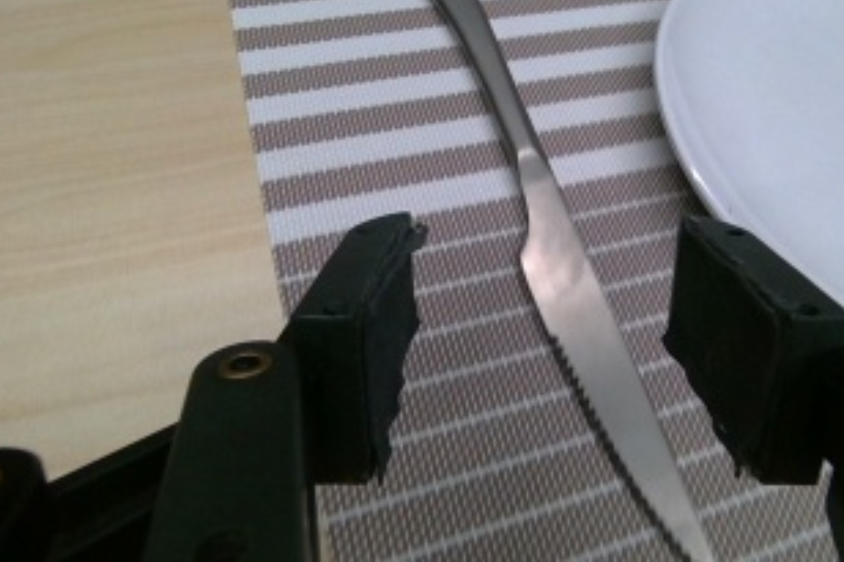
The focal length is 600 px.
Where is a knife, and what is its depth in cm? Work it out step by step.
Pixel: (560, 267)
Opposite edges: (524, 276), (585, 250)
Apparent size = √((585 − 524)² + (276 − 250)²) = 66 px
Actual size ≈ 2.1 cm
Distance = focal length × actual size / apparent size = 600 × 2.1 / 66 = 19.1 cm
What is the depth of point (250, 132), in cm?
19.0
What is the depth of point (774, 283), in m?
0.08
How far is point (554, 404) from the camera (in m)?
0.16
